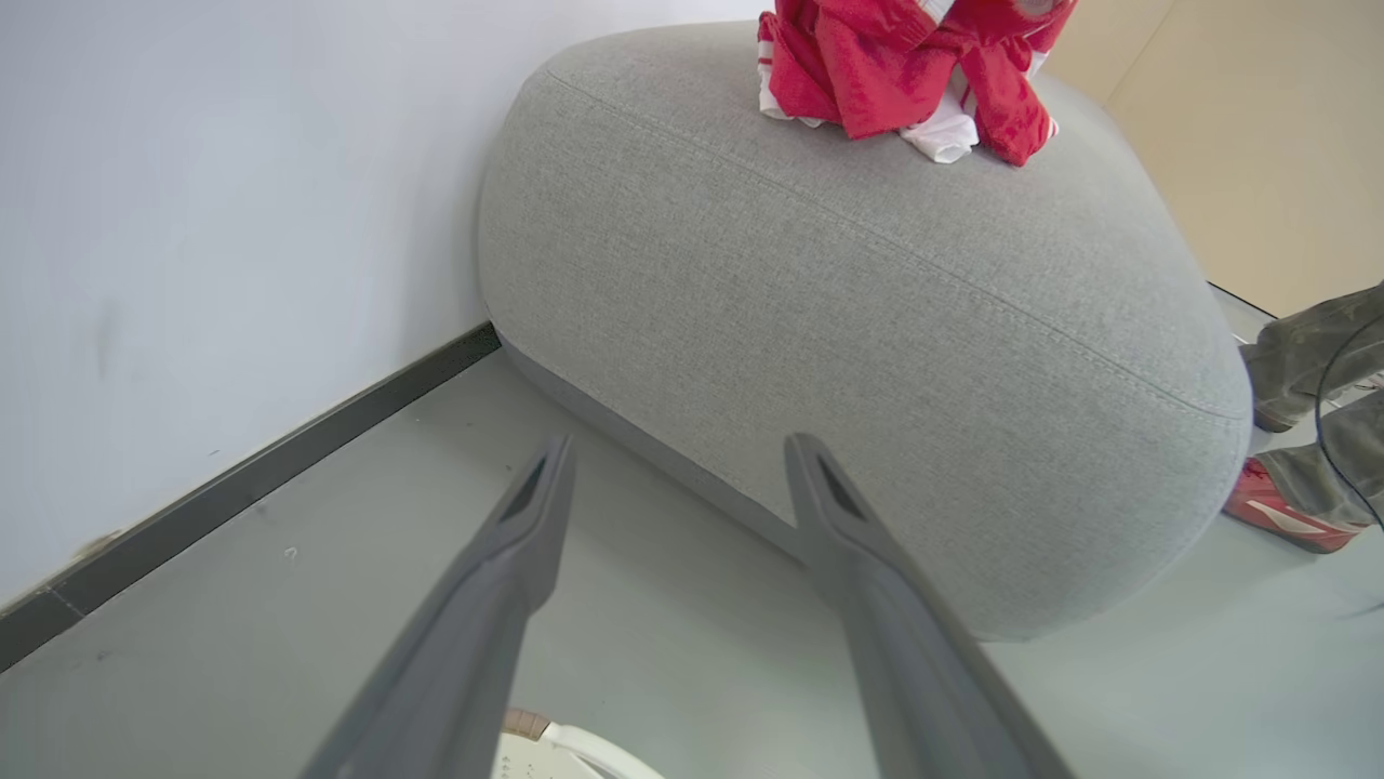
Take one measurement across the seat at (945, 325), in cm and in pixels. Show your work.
True size ~ 49.4 cm
Endpoints: (501, 128), (1244, 459)
Apparent size = sqrt((1244 - 501)**2 + (459 - 128)**2) = 813 px
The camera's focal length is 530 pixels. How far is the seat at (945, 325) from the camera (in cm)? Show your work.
Depth = focal length * true size / apparent size = 530 * 49.4 / 813 = 32.2 cm
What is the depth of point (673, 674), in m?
0.41
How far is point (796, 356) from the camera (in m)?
0.33
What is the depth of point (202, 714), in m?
0.31
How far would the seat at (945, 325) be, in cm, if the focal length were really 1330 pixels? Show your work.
Depth = focal length * true size / apparent size = 1330 * 49.4 / 813 = 80.8 cm
